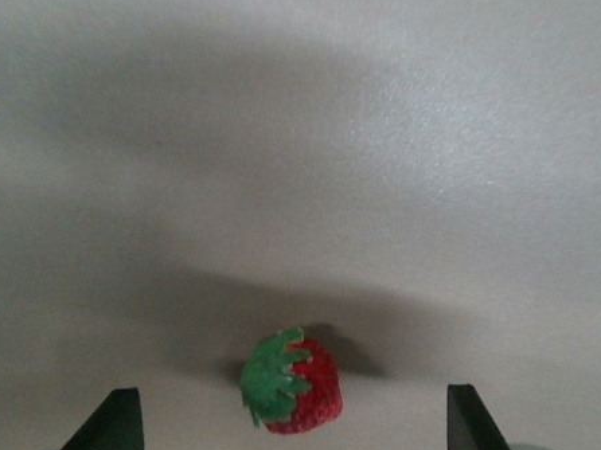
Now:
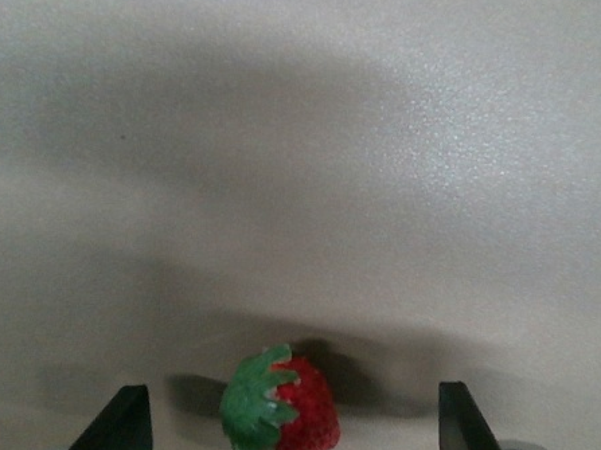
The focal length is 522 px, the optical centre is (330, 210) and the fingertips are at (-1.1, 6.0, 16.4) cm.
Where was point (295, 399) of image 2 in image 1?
[308, 374]
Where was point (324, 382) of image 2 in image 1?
[332, 359]
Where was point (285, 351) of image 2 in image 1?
[298, 333]
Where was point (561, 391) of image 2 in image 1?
[546, 370]
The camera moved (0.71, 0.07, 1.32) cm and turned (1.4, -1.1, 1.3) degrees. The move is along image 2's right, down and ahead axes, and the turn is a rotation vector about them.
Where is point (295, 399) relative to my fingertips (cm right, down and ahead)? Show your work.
Same point in image 1: (308, 374)
Lens distortion: small
With the camera's turn undone = (308, 374) rotated by (-1.4, 1.1, -1.3) degrees = (322, 388)
Disparity in x = 322 - 295 = 27 px
Pixels from centre = 322 - 330 = -8 px
Depth = (focal length × move right - pixels from centre × move ahead) / disparity = (522 × 0.71 - (-8) × 1.32) / 27 = (370.62 - (-10.56)) / 27 = 381.18 / 27 = 14.1 cm
Right of the camera = (x - centre x) × depth / focal length = (295 - 330) × 14.1 / 522 = -0.9 cm
Down from the camera = (y - centre y) × depth / focal length = (399 - 210) × 14.1 / 522 = 5.1 cm
From the fingertips = (right, down, depth) - fingertips = (-0.9, 5.1, 14.1) - (-1.1, 6.0, 16.4) = (0.2, -0.9, -2.3) cm
If I closed now, would that point be between the fingertips? maybe
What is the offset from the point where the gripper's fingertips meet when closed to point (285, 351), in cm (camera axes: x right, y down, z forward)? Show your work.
Same point in image 1: (298, 333)
Lens distortion: small
With the camera's turn undone = (298, 333) rotated by (-1.4, 1.1, -1.3) degrees = (311, 347)
Disparity in x = 311 - 285 = 26 px
Pixels from centre = 311 - 330 = -19 px
Depth = (focal length × move right - pixels from centre × move ahead) / disparity = (522 × 0.71 - (-19) × 1.32) / 26 = (370.62 - (-25.08)) / 26 = 395.7 / 26 = 15.2 cm
Right of the camera = (x - centre x) × depth / focal length = (285 - 330) × 15.2 / 522 = -1.3 cm
Down from the camera = (y - centre y) × depth / focal length = (351 - 210) × 15.2 / 522 = 4.1 cm
From the fingertips = (right, down, depth) - fingertips = (-1.3, 4.1, 15.2) - (-1.1, 6.0, 16.4) = (-0.2, -1.9, -1.2) cm
If I closed now, would that point be between the fingertips? no
